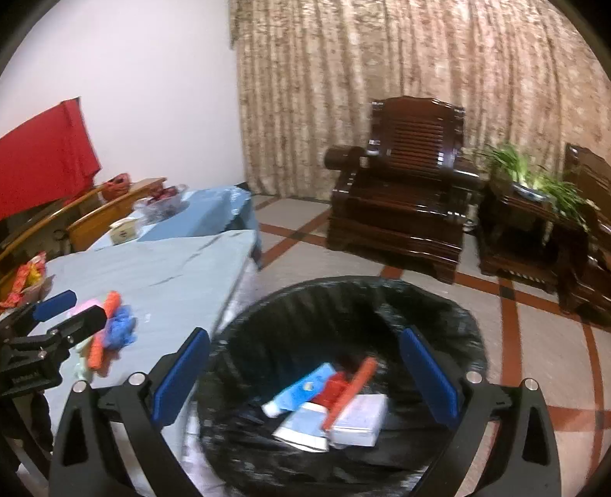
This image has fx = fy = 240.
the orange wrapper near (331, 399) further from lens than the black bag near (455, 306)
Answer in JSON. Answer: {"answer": true}
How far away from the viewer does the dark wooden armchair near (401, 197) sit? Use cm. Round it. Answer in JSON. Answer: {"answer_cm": 127}
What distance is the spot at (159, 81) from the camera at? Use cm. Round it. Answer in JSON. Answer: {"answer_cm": 141}
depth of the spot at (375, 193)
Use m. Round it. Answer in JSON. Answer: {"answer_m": 1.33}
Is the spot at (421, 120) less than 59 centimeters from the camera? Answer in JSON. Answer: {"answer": false}
